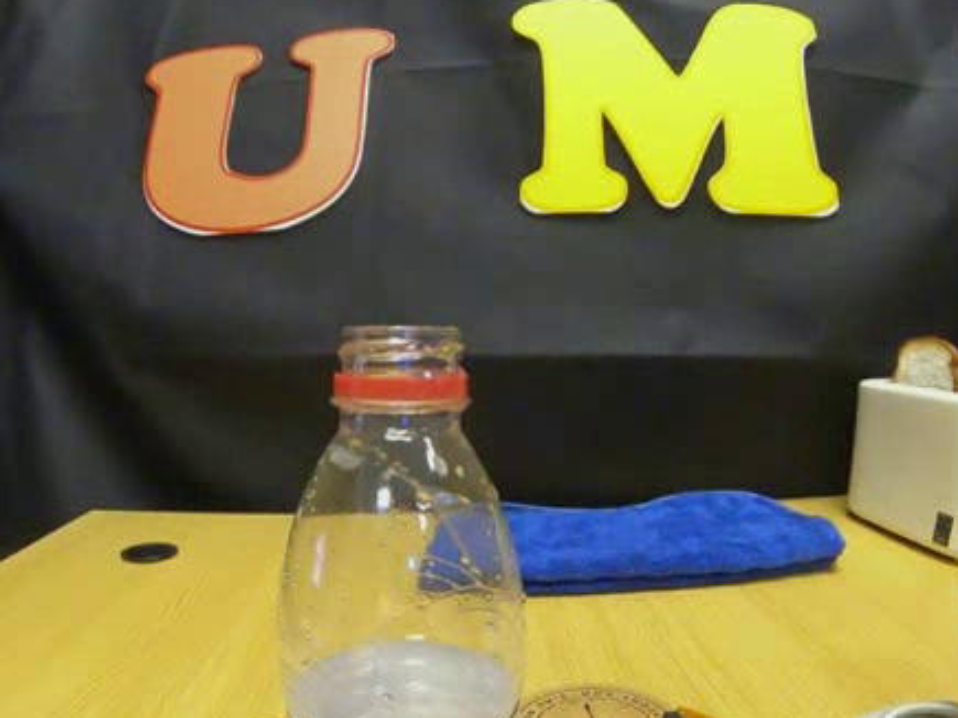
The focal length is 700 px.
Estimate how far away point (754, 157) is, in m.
0.647
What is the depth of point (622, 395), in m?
0.678
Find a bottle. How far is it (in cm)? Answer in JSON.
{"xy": [399, 586], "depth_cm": 13.8}
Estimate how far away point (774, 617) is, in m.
0.429
